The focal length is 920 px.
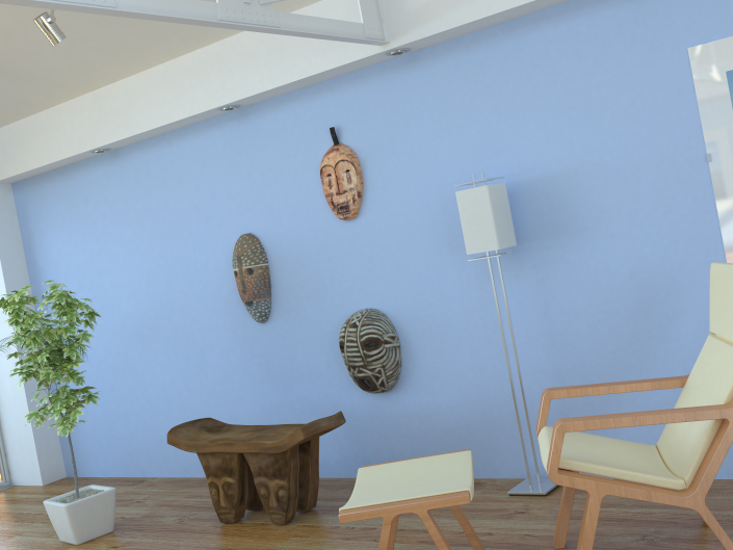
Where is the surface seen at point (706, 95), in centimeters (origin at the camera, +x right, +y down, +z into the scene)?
(142, -75, 380)

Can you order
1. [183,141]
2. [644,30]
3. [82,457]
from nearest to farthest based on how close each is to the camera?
[644,30]
[183,141]
[82,457]

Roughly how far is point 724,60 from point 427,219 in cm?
163

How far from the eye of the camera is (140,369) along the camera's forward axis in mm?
6227

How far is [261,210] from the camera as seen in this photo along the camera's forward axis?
17.7 ft

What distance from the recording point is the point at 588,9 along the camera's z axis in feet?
13.3

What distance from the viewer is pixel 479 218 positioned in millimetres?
4245

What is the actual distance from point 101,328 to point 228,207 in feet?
5.04

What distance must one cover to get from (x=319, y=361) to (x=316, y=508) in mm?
871

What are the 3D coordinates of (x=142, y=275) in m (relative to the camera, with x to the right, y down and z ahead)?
(-1.47, 0.00, 6.08)

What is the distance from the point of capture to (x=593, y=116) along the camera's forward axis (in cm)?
411

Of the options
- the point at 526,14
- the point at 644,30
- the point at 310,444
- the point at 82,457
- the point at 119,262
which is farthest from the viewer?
the point at 82,457

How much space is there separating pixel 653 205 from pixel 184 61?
2.81 meters

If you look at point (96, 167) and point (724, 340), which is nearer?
point (724, 340)

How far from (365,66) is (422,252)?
1.02 metres

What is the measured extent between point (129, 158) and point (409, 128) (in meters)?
2.19

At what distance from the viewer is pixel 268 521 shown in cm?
471

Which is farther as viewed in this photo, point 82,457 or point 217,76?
point 82,457

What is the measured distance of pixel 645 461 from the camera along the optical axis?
10.9ft

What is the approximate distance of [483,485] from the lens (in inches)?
182

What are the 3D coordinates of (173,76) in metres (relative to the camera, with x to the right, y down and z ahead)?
(-1.13, -1.16, 5.38)

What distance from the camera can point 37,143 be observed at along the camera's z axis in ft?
20.5

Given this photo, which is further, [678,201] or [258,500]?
[258,500]
